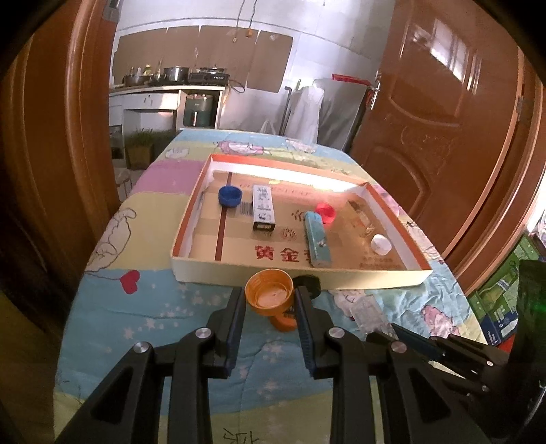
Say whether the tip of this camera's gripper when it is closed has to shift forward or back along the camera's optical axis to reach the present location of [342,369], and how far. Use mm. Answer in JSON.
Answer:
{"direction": "back", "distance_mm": 71}

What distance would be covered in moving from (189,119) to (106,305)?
5.666 ft

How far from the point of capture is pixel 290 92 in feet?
5.596

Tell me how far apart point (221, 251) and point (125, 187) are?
4.628 ft

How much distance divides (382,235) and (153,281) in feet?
1.017

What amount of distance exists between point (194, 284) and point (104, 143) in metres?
0.196

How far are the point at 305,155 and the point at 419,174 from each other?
1.558 ft

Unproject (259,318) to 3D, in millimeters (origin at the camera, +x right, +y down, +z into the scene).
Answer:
(-10, 66, 164)

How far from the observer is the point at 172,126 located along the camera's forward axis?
1.457 metres

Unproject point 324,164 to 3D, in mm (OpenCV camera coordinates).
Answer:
(133, -183, 485)

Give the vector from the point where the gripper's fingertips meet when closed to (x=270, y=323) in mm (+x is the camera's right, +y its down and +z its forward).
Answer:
(0, 35, 33)

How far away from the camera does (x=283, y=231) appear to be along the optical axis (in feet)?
0.817

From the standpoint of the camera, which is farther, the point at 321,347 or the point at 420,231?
the point at 420,231

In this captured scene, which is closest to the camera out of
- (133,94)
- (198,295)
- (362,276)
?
(198,295)

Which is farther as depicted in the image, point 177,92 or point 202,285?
point 177,92

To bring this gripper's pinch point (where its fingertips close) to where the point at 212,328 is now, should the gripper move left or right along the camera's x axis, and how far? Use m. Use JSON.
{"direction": "left", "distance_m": 0.026}

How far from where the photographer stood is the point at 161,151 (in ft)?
5.008

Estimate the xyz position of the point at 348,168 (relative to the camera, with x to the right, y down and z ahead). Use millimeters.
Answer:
(213, -193, 523)

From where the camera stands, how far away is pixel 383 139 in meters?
0.819

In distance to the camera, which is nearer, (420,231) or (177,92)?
(420,231)

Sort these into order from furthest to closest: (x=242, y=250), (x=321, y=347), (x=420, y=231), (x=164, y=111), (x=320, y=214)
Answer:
(x=164, y=111), (x=420, y=231), (x=320, y=214), (x=242, y=250), (x=321, y=347)

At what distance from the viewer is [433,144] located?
52.2cm

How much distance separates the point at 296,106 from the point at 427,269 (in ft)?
4.740

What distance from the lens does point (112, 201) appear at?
210 mm

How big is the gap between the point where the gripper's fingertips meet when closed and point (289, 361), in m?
0.063

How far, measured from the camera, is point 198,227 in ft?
0.737

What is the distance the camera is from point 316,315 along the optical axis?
9.3cm
